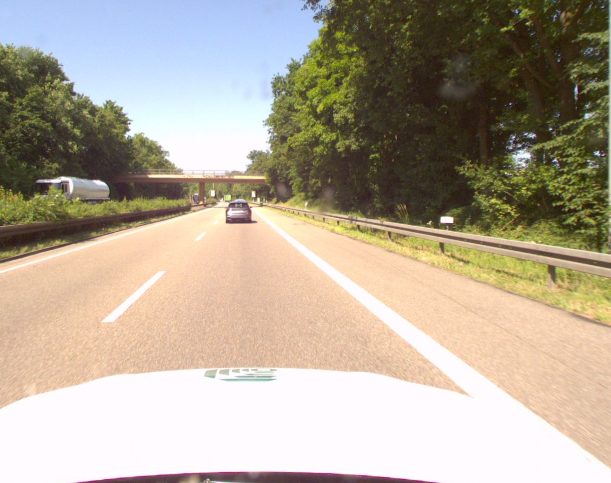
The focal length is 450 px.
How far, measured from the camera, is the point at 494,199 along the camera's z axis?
55.9ft

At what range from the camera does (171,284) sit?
816 cm

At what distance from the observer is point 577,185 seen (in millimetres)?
11146

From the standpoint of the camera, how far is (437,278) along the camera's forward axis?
9.16m

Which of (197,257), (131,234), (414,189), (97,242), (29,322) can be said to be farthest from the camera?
(414,189)

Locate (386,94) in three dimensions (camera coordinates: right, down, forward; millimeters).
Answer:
(3460, -6539, 20462)

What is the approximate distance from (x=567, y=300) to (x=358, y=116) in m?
17.6

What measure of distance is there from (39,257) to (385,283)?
369 inches

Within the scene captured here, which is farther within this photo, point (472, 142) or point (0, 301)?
point (472, 142)

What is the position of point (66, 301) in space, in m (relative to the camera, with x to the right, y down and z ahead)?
(-3.71, 0.92, 6.57)

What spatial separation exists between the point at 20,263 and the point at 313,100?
18.7 metres

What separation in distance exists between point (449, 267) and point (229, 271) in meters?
4.67

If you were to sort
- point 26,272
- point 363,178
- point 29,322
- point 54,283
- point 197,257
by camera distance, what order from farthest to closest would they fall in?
point 363,178 > point 197,257 > point 26,272 > point 54,283 > point 29,322

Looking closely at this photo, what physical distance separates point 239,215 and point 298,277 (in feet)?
62.5

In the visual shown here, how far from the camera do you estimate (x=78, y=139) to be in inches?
2140

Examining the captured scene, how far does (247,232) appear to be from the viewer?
2102cm

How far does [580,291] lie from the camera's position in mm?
7593

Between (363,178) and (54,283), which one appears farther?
(363,178)

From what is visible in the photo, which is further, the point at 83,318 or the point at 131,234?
the point at 131,234

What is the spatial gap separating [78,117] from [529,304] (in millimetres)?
62490

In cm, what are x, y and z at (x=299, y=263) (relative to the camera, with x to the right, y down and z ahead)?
(-23, 49, 1116)

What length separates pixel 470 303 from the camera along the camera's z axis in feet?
23.3

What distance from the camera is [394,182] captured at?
2513cm
